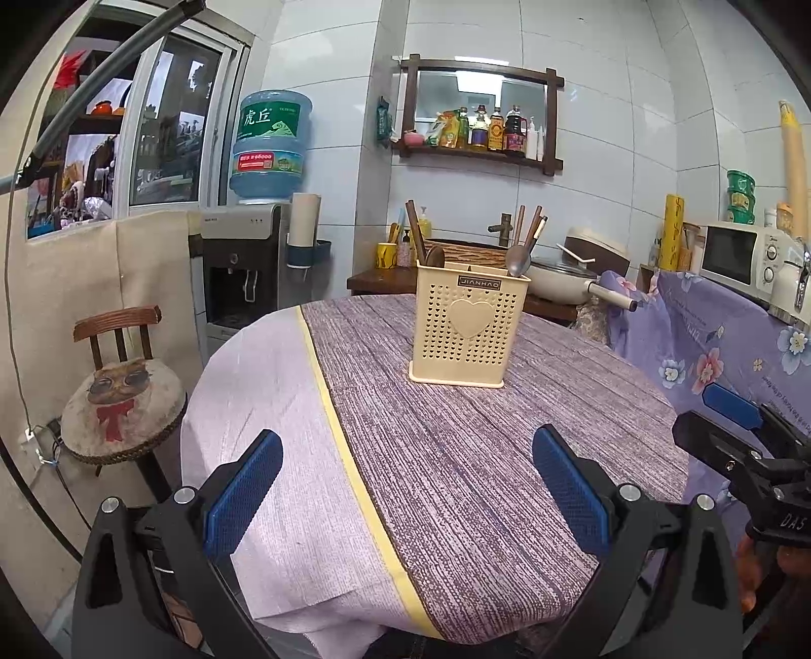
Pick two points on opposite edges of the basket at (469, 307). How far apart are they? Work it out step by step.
True span ≈ 12.9 cm
Edge pixels: (415, 320), (516, 329)
Span in the image = √((516 − 415)² + (329 − 320)²) = 101 px
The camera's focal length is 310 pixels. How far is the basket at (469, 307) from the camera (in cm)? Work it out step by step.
Depth = focal length × true span / span in the image = 310 × 12.9 / 101 = 39.6 cm
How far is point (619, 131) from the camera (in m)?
0.971
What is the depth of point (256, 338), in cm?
48.4
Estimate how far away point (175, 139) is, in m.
0.671
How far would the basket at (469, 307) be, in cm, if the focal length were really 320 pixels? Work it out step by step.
Depth = focal length × true span / span in the image = 320 × 12.9 / 101 = 40.9 cm
